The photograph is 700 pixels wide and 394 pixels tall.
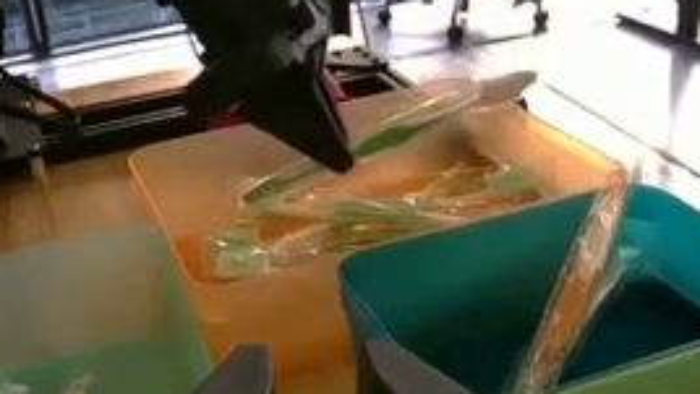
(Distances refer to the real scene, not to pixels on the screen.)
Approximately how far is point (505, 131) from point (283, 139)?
17.6 centimetres

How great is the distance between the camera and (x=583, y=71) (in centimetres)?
313.2

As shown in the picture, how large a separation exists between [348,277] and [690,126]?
2.484 meters

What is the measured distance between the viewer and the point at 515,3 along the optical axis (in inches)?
147.90

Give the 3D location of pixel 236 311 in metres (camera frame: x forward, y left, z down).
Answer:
(0.410, 0.056, 0.056)

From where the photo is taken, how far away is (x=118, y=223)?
59.3cm

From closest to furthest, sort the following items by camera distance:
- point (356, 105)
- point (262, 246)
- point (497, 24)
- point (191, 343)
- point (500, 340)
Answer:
point (191, 343)
point (500, 340)
point (262, 246)
point (356, 105)
point (497, 24)

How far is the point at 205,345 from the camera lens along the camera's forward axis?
396mm

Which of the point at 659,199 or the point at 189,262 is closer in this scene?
the point at 659,199

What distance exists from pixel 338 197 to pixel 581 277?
0.688 ft

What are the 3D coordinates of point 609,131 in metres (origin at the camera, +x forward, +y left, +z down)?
(2.689, -0.777, -0.195)

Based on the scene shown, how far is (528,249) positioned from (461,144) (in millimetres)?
187

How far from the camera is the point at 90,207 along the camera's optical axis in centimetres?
61.6

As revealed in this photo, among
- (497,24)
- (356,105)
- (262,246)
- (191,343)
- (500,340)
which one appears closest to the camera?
(191,343)

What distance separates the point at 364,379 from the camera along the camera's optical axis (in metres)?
0.099

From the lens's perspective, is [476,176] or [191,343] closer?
[191,343]

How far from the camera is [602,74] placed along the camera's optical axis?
10.158ft

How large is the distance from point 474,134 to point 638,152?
2.058 m

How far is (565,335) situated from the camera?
0.408 meters

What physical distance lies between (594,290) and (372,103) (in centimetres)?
23.2

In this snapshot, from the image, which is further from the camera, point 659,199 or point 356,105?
point 356,105

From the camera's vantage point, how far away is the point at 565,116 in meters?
2.807

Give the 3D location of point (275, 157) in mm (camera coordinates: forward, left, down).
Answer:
(579, 52, -26)
